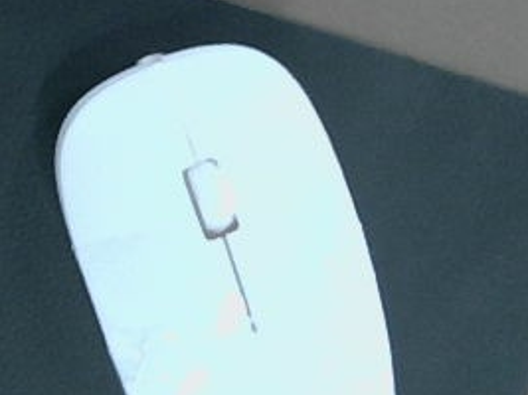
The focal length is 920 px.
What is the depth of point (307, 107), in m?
0.200
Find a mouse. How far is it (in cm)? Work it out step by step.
Pixel: (210, 214)
Edge pixels: (97, 316), (360, 225)
Size in the image = √((360 - 97)² + (316 - 225)²) = 278 px
Real size ≈ 6.2 cm
Depth = focal length · real size / size in the image = 920 · 6.2 / 278 = 20.5 cm
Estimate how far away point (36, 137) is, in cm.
19.5
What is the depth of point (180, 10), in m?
0.195
